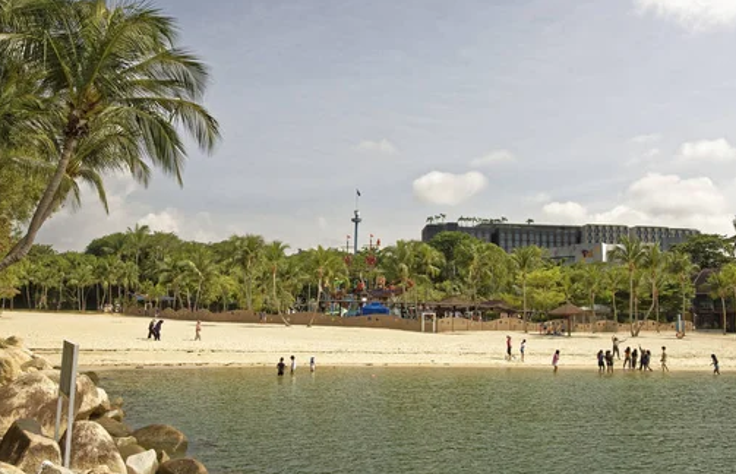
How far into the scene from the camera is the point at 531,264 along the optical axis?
77.3 metres

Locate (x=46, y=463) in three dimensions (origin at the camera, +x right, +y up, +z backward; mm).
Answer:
(-4882, -3429, -10428)

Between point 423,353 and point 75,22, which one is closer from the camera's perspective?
point 75,22

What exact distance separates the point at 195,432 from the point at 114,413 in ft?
7.69

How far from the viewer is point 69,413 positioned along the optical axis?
428 inches

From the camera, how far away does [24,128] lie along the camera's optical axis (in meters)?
18.7

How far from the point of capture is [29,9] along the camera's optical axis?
16.3 metres

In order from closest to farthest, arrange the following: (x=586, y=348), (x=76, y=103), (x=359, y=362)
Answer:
(x=76, y=103)
(x=359, y=362)
(x=586, y=348)

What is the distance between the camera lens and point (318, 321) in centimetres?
7000

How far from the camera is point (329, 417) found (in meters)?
23.0

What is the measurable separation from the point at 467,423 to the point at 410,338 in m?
31.7

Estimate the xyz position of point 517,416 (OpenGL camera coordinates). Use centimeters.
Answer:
(514, -619, -2432)

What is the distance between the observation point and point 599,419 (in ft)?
80.5

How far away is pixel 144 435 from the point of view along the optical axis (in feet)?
56.5

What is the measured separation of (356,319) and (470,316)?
16.1m

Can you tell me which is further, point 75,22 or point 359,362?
point 359,362

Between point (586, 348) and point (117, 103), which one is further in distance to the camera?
point (586, 348)

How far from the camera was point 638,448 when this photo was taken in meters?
20.0

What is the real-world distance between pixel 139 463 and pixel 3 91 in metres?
10.7

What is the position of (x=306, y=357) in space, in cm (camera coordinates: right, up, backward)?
(-369, -723, -4166)

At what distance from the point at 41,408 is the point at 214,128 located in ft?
26.9

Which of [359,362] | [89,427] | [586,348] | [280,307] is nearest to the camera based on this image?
[89,427]

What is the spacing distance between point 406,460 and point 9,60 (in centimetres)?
1443
